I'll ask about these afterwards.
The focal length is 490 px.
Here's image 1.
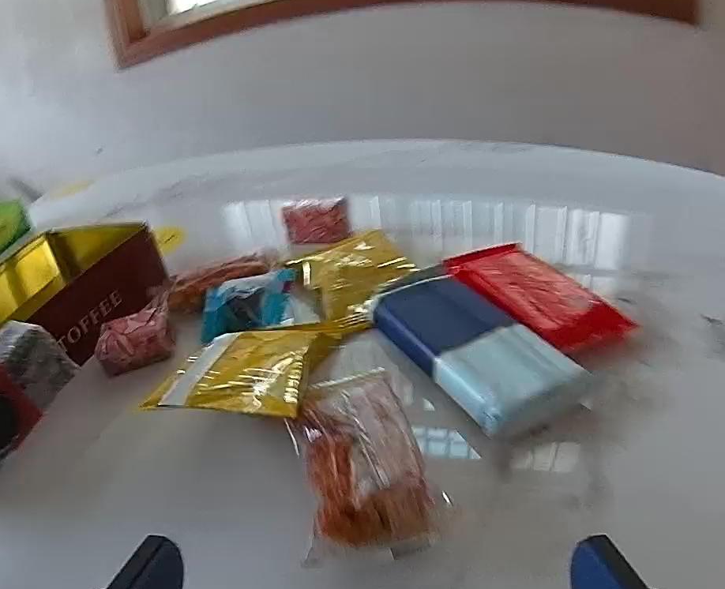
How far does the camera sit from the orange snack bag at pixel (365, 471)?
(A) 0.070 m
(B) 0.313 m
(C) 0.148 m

C

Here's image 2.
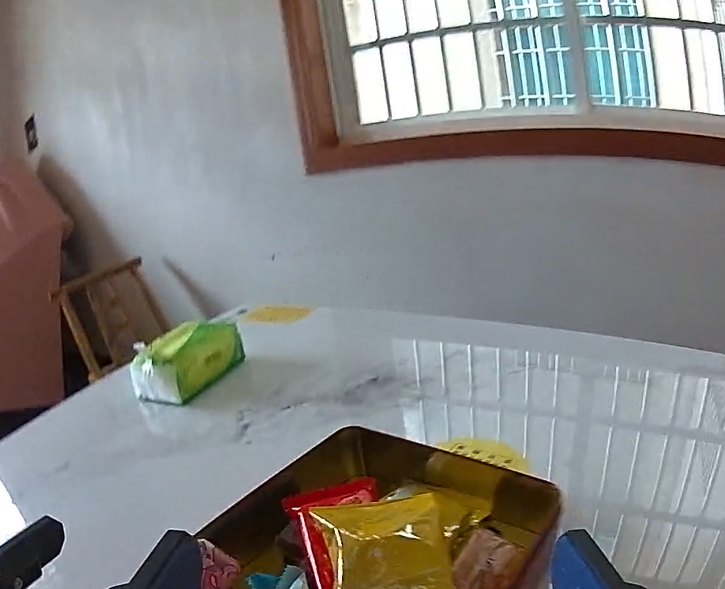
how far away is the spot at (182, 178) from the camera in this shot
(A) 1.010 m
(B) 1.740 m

B

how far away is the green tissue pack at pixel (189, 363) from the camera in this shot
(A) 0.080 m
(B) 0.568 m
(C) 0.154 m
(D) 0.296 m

B

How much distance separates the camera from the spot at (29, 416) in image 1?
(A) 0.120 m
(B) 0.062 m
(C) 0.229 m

A

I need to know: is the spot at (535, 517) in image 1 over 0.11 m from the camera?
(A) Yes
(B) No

A

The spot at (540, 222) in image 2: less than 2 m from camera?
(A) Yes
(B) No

A

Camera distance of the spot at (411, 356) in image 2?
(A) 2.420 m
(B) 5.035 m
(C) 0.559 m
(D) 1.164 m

C

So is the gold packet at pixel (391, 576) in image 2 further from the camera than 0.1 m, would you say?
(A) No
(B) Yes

B

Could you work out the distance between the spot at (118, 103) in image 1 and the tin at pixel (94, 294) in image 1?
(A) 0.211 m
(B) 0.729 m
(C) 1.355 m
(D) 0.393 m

C

